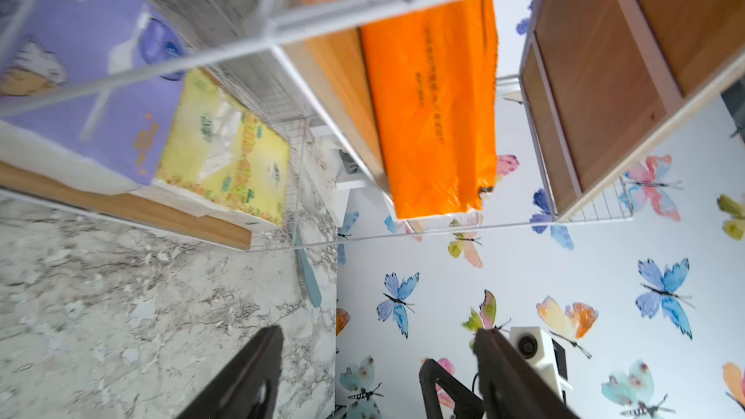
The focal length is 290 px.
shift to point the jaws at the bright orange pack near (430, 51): 33mm to the right, 71mm up
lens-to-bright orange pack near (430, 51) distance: 180mm
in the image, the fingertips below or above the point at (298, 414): above
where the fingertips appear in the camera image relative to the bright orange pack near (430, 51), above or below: below
